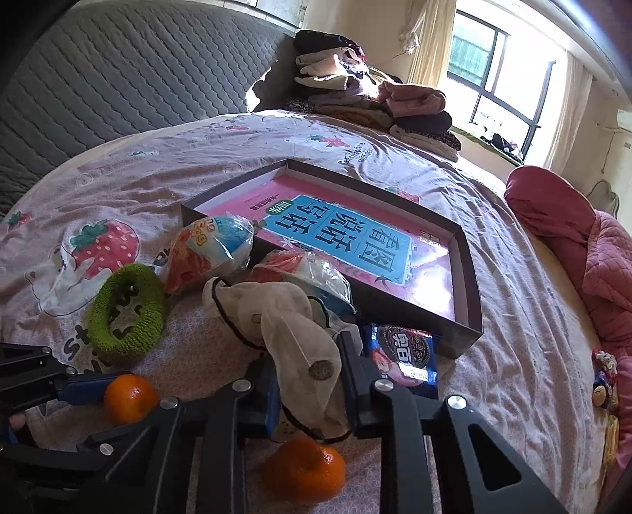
quick check: the spot at (118,258) or the spot at (228,355) closer to cam? Answer in JSON. -> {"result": "spot at (228,355)"}
depth of the spot at (284,87)
Answer in meters. Roughly is fine. Answer in JSON. -> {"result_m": 1.04}
Along the viewing direction, how far away is the spot at (332,467)? Answer in meters. Roughly is fine. Answer in JSON. -> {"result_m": 0.09}
Quick one: depth of the spot at (447,148)? Answer in meters. Roughly is fine. Answer in JSON. -> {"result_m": 0.98}
